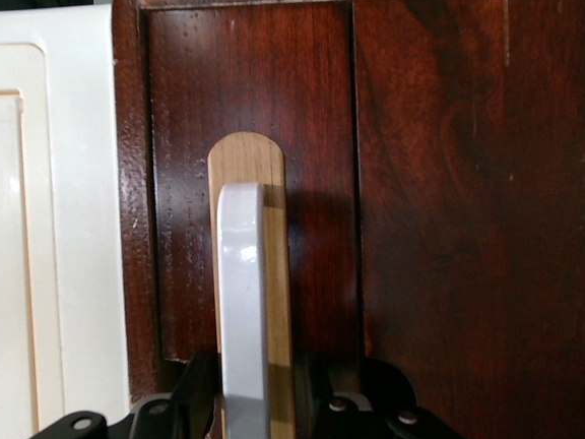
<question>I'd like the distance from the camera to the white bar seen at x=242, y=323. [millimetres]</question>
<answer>124 millimetres.</answer>
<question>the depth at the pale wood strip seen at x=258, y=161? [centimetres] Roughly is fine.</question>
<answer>15 centimetres.</answer>
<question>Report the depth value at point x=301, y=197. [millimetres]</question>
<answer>154 millimetres.</answer>
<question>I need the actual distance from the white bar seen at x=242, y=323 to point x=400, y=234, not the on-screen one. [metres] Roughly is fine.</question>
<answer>0.07 metres.</answer>
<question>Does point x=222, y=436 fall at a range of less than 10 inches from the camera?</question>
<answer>Yes.</answer>
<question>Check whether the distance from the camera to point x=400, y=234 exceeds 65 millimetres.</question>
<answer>Yes.</answer>
